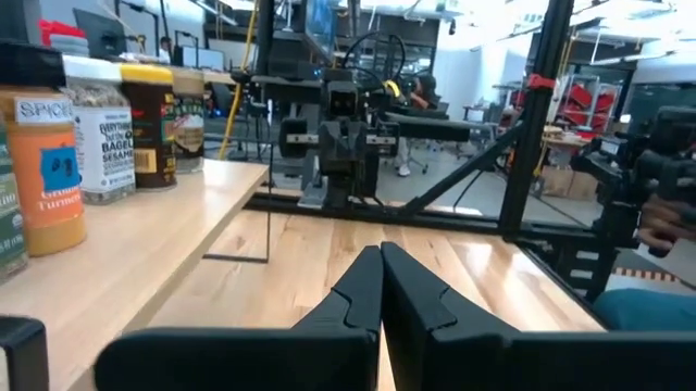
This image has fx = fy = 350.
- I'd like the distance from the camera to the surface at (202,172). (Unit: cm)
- It's 40.7 cm away.
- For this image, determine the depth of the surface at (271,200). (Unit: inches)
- About 30.6 in from the camera.
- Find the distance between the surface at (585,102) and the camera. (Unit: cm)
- About 532.0 cm.
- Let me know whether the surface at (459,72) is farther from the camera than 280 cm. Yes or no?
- Yes.
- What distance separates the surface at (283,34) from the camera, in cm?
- I'd estimate 110.6 cm.
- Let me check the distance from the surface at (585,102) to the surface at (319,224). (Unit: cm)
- About 607.3 cm.
